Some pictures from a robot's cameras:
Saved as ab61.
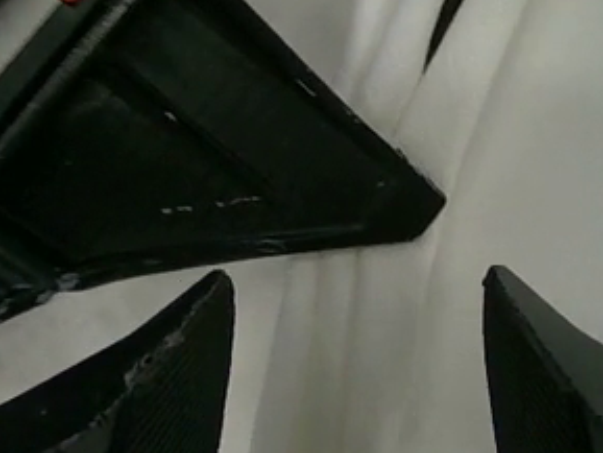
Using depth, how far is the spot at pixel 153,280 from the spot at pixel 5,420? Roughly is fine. 15 centimeters.
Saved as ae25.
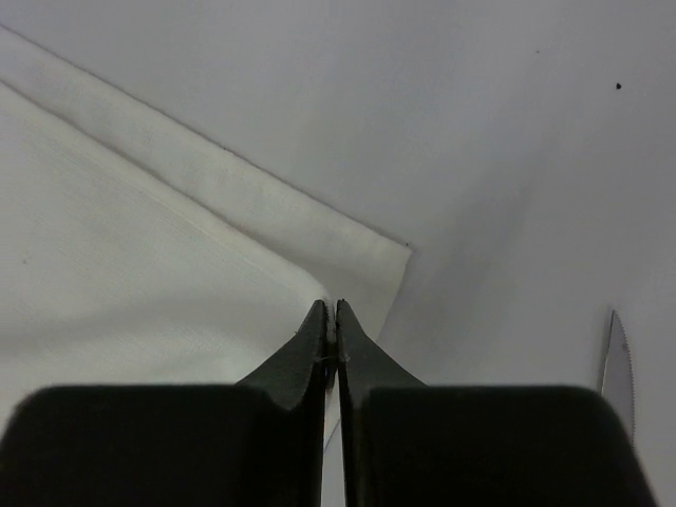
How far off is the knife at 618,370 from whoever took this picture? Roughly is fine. 18 centimeters.
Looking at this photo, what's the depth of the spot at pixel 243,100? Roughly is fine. 18 centimeters.
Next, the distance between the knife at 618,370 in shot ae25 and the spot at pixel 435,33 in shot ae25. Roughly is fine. 16 centimeters.
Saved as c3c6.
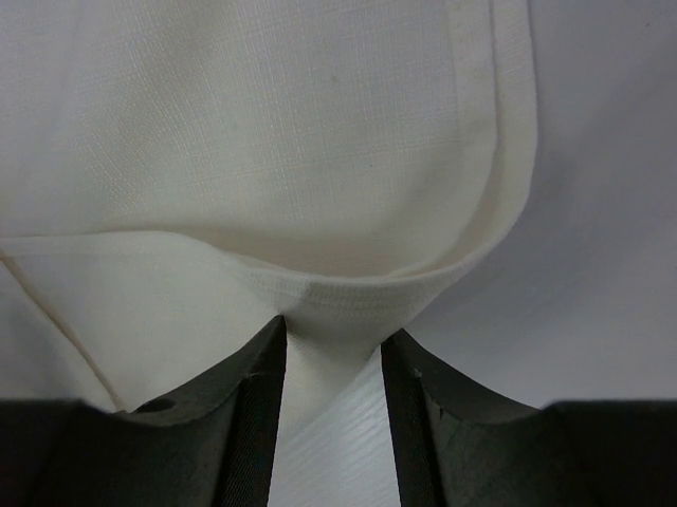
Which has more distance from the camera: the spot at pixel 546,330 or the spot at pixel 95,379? The spot at pixel 95,379.
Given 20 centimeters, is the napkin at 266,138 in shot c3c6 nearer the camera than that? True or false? True.
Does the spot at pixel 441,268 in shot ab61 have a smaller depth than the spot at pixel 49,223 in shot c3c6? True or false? False.
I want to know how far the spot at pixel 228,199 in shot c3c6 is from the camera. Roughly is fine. 13 centimeters.
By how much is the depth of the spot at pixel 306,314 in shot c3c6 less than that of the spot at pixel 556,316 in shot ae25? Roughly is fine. 4 centimeters.
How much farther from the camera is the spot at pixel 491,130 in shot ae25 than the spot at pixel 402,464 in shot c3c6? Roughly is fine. 7 centimeters.
